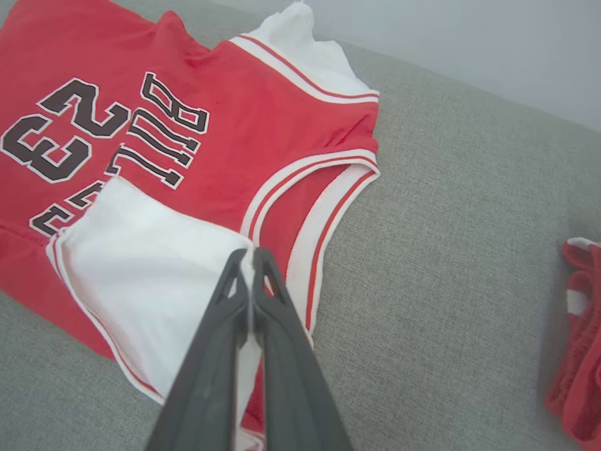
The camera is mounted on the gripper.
Along the camera's viewing axis, the surface at (32, 282) is 17 cm out.
From where the picture was taken, the surface at (572, 171) is about 30 cm away.
Along the camera's viewing axis, the surface at (550, 359) is 20 cm out.
Comparing how far the surface at (103, 39) and the surface at (280, 210) are from the camera, the farther is the surface at (103, 39).
Measured from the camera, the surface at (456, 420) is 18 cm away.
The camera sees the surface at (584, 68) at a depth of 42 cm.
The distance of the surface at (550, 359) from the surface at (32, 282) is about 33 cm.
The distance from the surface at (584, 68) to the surface at (103, 39) is 55 cm.
